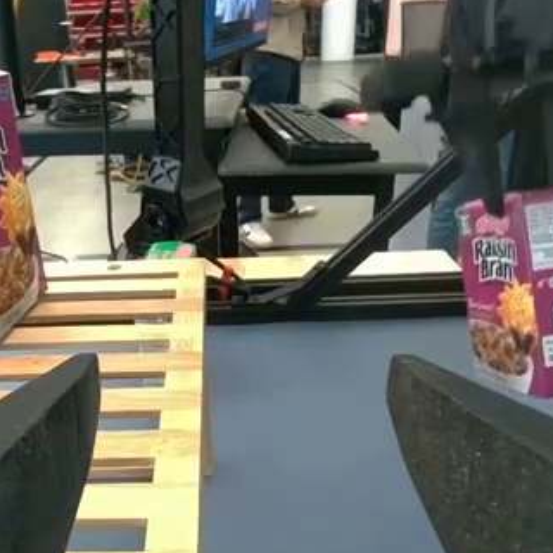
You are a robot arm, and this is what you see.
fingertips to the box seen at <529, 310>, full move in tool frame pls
right: 0.182 m; down: 0.070 m; forward: 0.200 m

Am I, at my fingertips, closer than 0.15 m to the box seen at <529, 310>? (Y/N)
N

